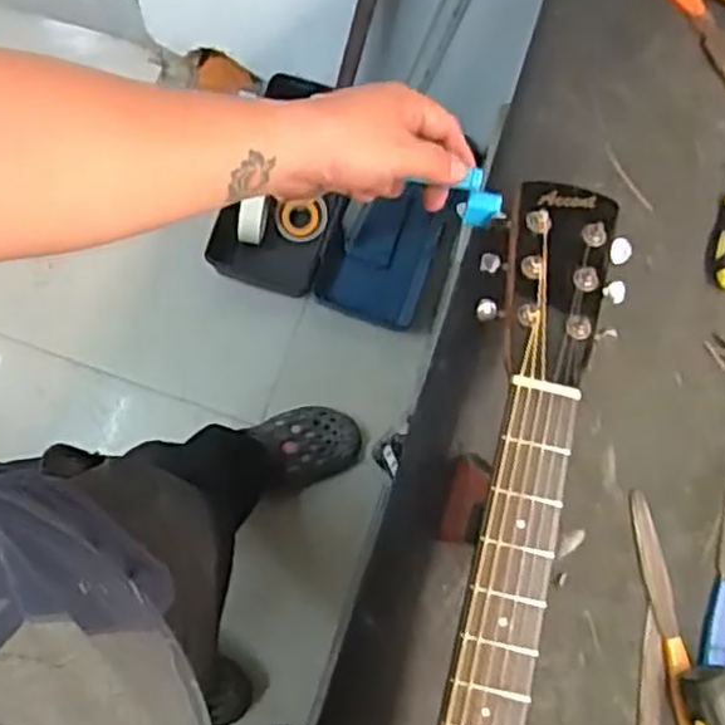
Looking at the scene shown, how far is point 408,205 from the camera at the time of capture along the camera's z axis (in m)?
1.419

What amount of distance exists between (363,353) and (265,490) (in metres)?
0.304

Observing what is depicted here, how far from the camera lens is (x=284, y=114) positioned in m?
0.501

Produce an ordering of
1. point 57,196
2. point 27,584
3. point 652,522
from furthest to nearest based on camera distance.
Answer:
point 652,522 > point 57,196 > point 27,584

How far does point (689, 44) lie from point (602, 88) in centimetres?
8.5

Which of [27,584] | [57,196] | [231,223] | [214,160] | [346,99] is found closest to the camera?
[27,584]

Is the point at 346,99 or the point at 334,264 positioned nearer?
the point at 346,99

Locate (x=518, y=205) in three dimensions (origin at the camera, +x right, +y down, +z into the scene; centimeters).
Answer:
(11.1, -11.4, 60.6)

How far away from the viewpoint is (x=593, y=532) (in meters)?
0.616

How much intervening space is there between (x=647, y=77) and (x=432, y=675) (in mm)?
509

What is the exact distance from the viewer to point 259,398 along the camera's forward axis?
1435 mm

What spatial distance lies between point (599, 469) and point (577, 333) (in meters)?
0.127

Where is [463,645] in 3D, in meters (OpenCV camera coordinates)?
(0.059, 0.169, 0.488)

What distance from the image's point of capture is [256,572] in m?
1.231

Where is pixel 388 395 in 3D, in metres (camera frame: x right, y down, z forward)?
(0.044, 0.058, 1.436)

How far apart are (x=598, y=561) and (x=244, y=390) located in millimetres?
913

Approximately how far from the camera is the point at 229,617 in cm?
120.4

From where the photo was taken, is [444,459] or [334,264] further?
[334,264]

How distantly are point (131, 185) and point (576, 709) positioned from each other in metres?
0.468

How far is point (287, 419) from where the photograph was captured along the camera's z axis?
4.379 ft

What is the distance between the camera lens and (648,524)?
24.17 inches

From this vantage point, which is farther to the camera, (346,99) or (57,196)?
(346,99)

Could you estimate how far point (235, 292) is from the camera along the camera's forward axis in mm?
1405
